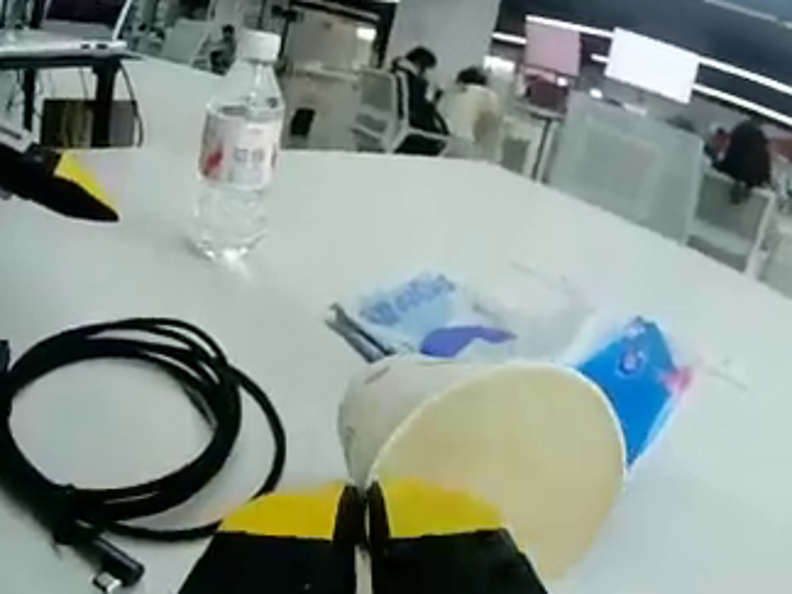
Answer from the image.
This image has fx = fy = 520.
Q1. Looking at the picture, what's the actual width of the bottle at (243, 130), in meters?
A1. The bottle at (243, 130): about 0.055m.

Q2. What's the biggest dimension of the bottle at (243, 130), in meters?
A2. Somewhere around 0.174m.

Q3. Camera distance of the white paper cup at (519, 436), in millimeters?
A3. Somewhere near 116mm.

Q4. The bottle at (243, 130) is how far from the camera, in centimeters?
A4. Roughly 35.8cm from the viewpoint.

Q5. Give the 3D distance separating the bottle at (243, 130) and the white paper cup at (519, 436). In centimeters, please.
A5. Roughly 29.9cm.

